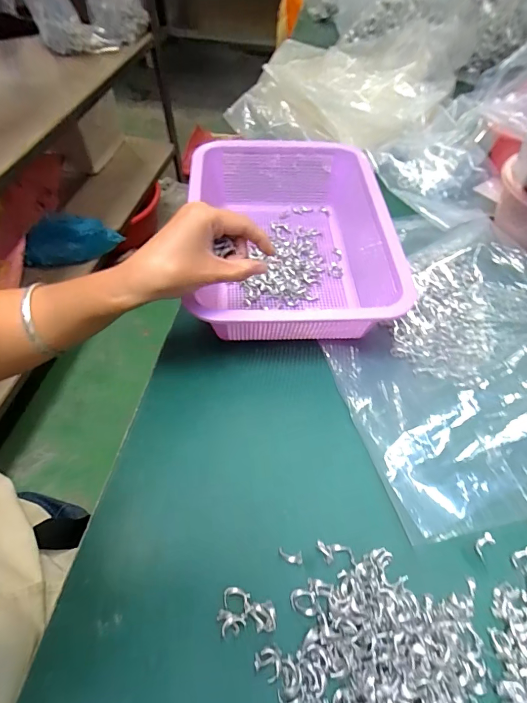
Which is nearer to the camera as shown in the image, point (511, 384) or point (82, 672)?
point (82, 672)

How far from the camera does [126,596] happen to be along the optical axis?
0.967 feet

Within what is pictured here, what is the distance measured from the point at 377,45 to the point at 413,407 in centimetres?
75.7

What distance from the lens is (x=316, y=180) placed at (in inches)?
20.54

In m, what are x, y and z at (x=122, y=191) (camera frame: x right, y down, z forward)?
(-0.537, -0.611, 1.465)

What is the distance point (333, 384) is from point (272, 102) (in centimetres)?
49.1

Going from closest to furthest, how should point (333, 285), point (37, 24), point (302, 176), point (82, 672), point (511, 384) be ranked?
1. point (82, 672)
2. point (511, 384)
3. point (333, 285)
4. point (302, 176)
5. point (37, 24)

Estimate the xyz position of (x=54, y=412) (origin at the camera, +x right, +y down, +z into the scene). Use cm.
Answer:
(-60.5, 17.7, 111.5)

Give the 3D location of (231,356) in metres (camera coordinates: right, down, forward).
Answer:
(-0.034, 0.006, 0.410)

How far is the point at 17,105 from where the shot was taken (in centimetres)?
96.5

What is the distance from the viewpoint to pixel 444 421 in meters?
0.329

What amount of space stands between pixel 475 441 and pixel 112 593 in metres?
0.309

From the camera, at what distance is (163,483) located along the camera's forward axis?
0.346 metres

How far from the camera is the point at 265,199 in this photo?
21.49 inches

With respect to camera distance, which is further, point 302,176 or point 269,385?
point 302,176

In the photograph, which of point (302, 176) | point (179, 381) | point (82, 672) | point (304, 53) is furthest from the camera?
point (304, 53)

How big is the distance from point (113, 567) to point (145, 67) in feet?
7.518

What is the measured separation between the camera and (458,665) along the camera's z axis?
26.1 centimetres

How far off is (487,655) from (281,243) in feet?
1.443

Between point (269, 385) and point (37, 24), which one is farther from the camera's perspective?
point (37, 24)

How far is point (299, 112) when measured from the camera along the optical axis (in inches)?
22.80

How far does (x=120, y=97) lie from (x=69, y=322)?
2.324 metres

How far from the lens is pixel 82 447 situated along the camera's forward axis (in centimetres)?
107.5
